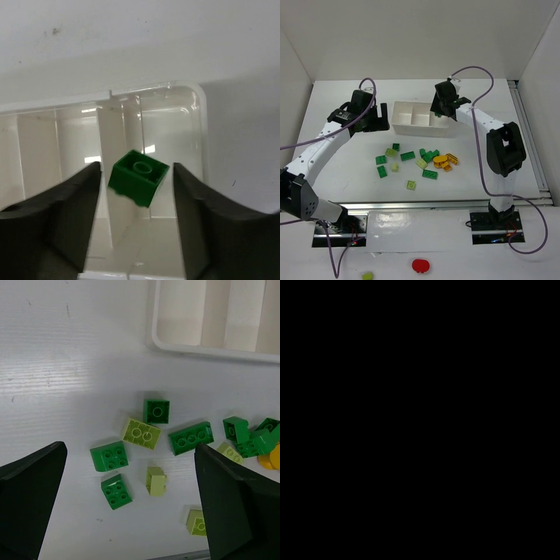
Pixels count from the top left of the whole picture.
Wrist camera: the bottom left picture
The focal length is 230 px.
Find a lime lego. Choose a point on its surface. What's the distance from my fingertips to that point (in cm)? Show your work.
Where the fingertips would meet: pixel (126, 447), depth ≈ 14.9 cm
Lime lego: pixel (141, 434), depth ≈ 30.9 cm
Forward = object depth - fingertip depth = 30.9 - 14.9 = 16.0 cm
Right of the fingertips ≈ 1.3 cm
Down from the fingertips ≈ 0.0 cm
Distance = sqrt(forward^2 + right^2 + down^2) = sqrt(16.0^2 + 1.3^2 + 0.0^2) = 16.1 cm
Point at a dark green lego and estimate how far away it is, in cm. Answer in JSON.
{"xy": [156, 410], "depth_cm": 30.7}
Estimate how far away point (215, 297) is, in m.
0.282
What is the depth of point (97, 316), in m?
0.291
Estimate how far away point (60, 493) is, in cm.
32.7
